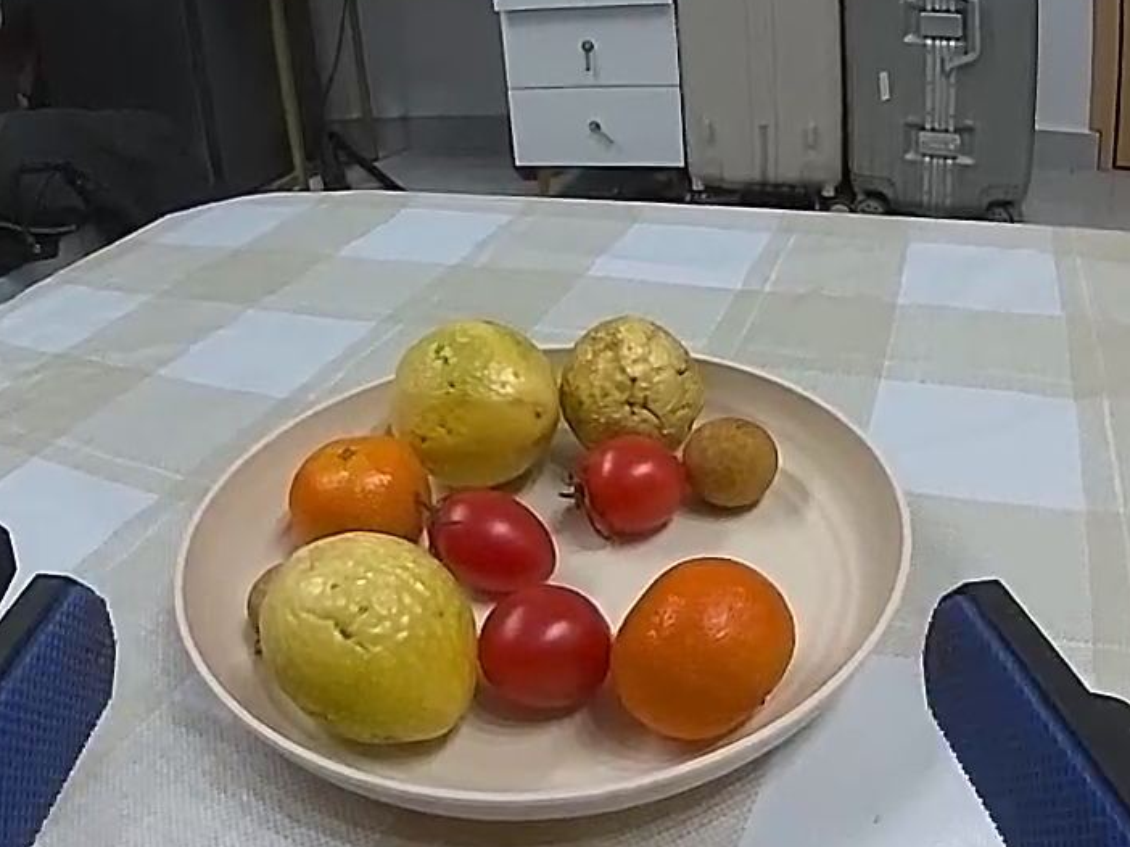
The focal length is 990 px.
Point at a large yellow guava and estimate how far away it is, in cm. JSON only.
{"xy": [369, 654], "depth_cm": 21.0}
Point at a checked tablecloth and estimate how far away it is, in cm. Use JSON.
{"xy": [1035, 366], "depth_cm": 37.5}
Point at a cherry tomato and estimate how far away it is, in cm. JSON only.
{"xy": [548, 646], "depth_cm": 22.7}
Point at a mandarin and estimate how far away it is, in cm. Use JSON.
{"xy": [704, 646], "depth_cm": 20.8}
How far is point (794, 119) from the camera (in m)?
1.882
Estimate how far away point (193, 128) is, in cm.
226.2
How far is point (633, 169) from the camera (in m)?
2.107
